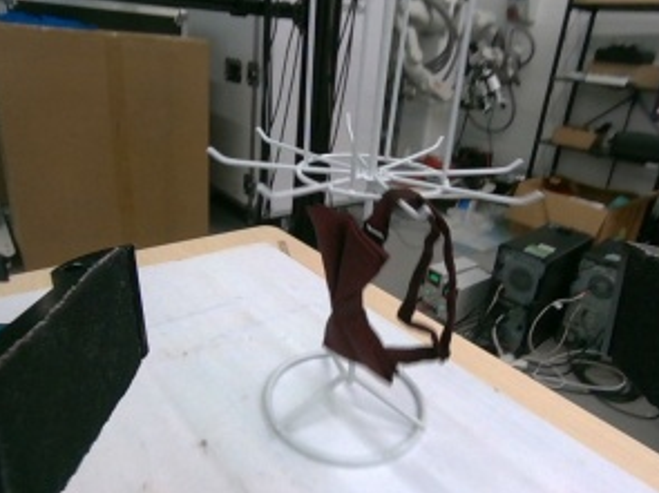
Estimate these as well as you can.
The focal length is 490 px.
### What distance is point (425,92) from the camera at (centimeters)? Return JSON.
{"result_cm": 287.0}

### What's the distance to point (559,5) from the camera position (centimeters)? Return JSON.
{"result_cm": 294.6}

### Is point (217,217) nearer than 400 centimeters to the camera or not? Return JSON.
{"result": true}

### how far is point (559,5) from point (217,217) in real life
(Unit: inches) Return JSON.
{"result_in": 95.2}

